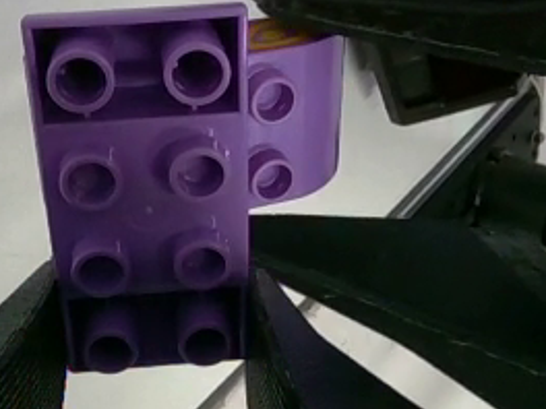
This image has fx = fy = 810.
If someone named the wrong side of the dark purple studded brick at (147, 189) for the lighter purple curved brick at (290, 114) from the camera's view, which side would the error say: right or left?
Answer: left
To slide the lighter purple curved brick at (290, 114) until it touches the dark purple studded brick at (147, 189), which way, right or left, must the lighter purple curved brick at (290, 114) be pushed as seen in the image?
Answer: left
